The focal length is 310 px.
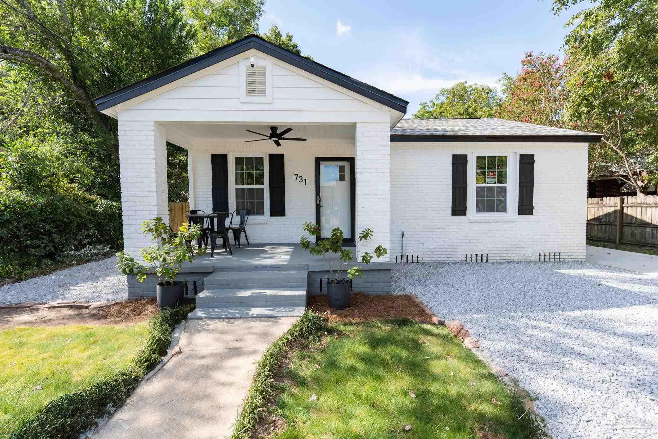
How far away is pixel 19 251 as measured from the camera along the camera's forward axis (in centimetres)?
689

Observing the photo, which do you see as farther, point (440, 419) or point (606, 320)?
point (606, 320)

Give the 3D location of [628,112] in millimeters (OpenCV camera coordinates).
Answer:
(10532, -3772, 10930)

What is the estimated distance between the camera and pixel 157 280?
16.2ft

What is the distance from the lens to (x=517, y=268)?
22.3ft

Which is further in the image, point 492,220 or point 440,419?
point 492,220

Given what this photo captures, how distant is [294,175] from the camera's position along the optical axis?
748 centimetres

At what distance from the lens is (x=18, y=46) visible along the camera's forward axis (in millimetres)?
10062

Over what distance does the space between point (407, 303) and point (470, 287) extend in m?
1.57

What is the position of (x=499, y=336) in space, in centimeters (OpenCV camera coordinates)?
(194, 134, 354)

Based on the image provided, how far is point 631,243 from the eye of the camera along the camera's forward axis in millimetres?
9859

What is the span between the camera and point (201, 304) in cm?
421

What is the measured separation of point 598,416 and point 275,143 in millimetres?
6339

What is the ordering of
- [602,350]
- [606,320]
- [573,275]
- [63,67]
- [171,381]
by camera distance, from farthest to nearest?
[63,67] > [573,275] > [606,320] > [602,350] > [171,381]

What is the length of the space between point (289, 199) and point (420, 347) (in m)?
5.02

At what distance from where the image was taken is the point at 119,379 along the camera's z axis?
2.52m

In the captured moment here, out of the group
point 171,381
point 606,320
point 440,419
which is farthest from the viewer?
point 606,320

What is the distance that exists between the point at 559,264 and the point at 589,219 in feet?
19.6

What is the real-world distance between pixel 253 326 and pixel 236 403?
136cm

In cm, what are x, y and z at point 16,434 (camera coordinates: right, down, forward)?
(-193, 133, 192)

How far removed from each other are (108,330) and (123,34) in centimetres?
1168

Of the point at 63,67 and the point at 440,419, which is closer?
the point at 440,419

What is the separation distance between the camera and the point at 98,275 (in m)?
6.52
